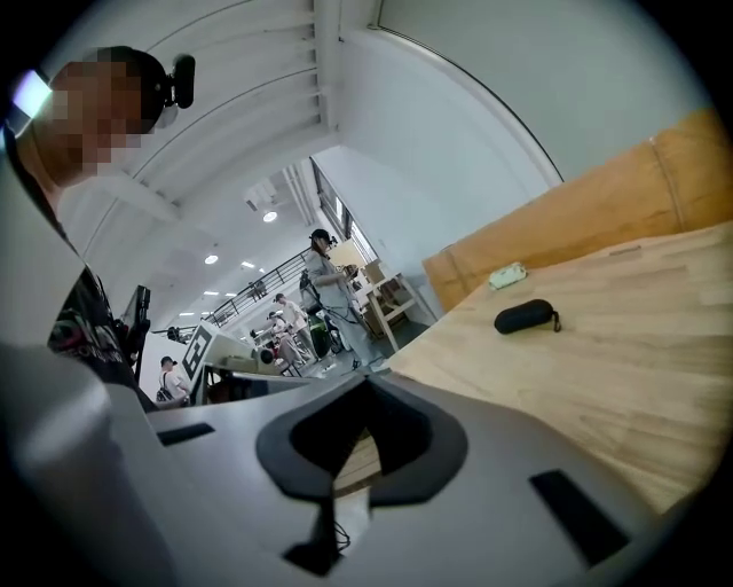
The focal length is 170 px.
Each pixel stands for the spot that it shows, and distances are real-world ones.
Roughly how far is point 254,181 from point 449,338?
7.224 ft

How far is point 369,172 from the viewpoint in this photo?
157.4 cm

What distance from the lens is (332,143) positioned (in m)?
1.620

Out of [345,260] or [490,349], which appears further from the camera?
[345,260]

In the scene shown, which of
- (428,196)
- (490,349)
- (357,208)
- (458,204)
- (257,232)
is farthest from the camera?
(257,232)

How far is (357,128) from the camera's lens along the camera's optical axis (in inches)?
49.24

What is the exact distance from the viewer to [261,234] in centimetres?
470.0

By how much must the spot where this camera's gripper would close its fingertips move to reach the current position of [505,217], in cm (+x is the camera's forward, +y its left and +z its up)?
(53.4, -65.5, 38.9)

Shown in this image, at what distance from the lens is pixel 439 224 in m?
1.171

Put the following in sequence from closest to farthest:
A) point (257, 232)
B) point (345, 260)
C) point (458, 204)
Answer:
point (458, 204)
point (345, 260)
point (257, 232)

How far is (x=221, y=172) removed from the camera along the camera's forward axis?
1272mm

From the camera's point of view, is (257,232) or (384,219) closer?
(384,219)

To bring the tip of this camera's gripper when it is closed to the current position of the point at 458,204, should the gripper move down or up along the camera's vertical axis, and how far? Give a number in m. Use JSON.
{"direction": "up", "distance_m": 0.571}

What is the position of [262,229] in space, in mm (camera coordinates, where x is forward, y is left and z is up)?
(4675, 3172, 1827)

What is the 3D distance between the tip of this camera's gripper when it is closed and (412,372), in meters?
0.501

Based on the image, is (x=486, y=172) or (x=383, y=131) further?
(x=383, y=131)

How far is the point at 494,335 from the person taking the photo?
433 millimetres

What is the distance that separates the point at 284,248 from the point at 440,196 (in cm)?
512.5

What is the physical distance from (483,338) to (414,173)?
1.175 m

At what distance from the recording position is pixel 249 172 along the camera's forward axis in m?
1.355

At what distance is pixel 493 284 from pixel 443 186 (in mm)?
686

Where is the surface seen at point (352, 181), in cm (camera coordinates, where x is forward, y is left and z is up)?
(203.0, 18.6, 140.3)

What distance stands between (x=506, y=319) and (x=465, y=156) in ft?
2.727

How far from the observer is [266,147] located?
4.446 ft

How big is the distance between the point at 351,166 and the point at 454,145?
1472 mm

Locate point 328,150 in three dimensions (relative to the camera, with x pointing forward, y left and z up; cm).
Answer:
(203.1, 54.3, 196.7)

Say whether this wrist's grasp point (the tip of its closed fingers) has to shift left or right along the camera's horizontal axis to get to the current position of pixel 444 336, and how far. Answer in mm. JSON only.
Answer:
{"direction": "right", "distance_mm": 310}
